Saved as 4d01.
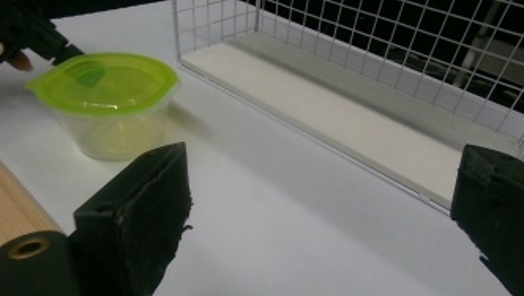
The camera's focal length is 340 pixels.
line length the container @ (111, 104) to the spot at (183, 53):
226mm
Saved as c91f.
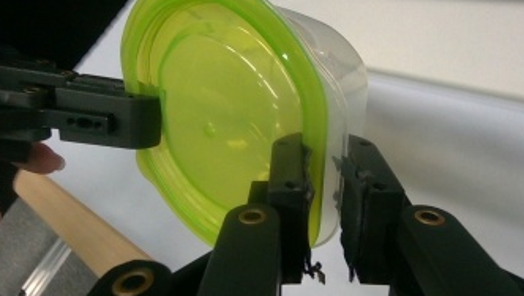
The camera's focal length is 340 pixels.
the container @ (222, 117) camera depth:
137mm
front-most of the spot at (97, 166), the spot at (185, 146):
The spot at (185, 146)
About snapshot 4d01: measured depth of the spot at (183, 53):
484mm
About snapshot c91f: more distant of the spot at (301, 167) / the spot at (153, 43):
The spot at (153, 43)
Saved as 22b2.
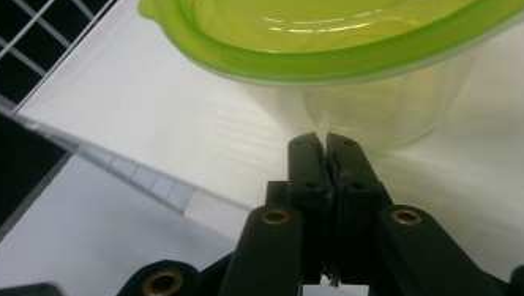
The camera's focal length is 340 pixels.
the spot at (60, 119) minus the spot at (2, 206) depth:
-1015mm
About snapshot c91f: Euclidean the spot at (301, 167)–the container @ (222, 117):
60mm
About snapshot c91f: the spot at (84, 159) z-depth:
408mm
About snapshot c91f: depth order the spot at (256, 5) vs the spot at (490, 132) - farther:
The spot at (490, 132)
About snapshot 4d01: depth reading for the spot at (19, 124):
338mm
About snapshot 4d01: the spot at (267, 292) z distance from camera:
226mm
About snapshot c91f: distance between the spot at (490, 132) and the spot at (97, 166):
380mm
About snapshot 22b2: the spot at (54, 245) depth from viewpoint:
426mm
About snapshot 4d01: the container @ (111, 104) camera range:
280mm
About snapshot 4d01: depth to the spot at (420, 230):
274mm
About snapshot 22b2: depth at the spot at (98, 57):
225mm
